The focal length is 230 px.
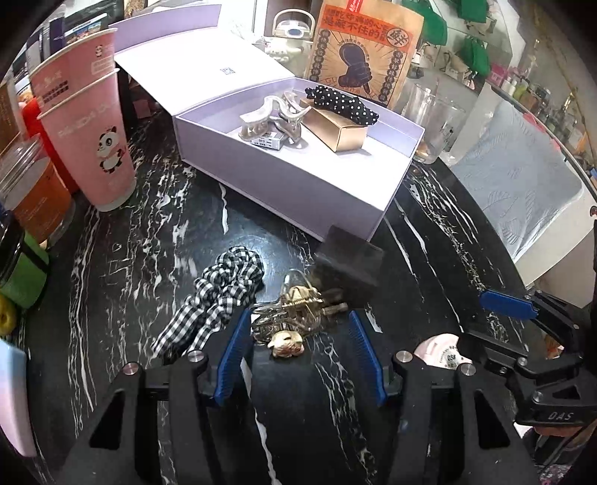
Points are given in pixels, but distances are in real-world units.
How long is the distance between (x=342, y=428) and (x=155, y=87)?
0.365 m

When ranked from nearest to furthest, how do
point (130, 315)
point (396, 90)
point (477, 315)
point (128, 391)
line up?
point (128, 391), point (130, 315), point (477, 315), point (396, 90)

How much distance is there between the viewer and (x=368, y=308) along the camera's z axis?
0.161 metres

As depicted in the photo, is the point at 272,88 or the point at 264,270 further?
the point at 272,88

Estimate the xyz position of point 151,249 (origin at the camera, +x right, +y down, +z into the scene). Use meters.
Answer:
(-0.121, -0.002, 0.163)

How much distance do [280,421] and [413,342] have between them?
111 mm

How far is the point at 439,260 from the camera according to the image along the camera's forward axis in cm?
19.6

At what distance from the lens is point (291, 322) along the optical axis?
13.0cm

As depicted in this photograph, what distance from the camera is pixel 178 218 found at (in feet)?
0.601

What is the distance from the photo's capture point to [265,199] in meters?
0.194

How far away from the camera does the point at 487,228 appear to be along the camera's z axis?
0.243 meters

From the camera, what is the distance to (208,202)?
0.197 metres

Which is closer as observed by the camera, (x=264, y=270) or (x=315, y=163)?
(x=264, y=270)

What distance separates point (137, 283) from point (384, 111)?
13.88 inches

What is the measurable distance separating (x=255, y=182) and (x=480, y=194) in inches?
31.07

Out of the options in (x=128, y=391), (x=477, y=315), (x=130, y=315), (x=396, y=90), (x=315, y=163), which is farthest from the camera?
(x=396, y=90)

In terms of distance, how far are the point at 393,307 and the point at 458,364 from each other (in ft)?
0.231

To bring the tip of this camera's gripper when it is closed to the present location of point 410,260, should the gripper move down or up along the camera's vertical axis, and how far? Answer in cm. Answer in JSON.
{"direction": "up", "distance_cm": 2.7}

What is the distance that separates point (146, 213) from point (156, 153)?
0.363 feet

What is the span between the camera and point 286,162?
0.494 ft

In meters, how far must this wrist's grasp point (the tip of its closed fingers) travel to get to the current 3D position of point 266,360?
0.039

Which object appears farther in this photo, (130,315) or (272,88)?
(272,88)

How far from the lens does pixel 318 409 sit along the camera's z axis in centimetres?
11.9

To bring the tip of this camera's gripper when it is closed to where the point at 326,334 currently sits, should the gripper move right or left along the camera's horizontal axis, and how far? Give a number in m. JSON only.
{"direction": "right", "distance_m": 0.020}

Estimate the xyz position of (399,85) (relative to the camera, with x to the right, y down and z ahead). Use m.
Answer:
(0.160, -0.260, 0.261)

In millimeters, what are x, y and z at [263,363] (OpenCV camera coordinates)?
(-22, 70, 132)

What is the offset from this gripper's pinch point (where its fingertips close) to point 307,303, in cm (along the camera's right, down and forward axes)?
(0.6, -0.5, 0.0)
